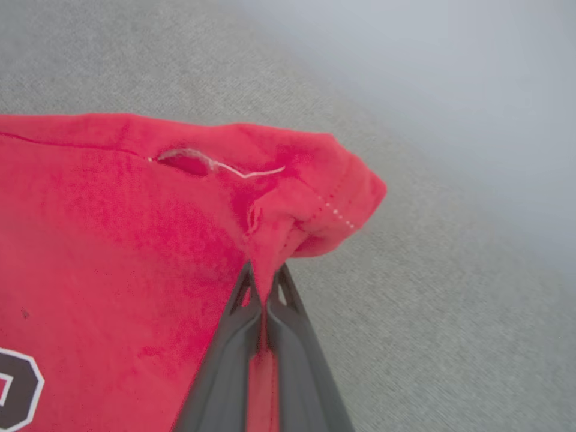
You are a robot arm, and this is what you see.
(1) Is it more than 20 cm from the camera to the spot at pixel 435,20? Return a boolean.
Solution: True
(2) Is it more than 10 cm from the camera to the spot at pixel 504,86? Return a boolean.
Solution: True
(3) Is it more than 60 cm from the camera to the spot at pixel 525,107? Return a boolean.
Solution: False
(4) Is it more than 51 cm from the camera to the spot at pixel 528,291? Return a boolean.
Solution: False
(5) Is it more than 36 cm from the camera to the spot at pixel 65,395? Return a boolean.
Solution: False
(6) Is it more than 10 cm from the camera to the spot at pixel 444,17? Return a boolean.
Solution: True
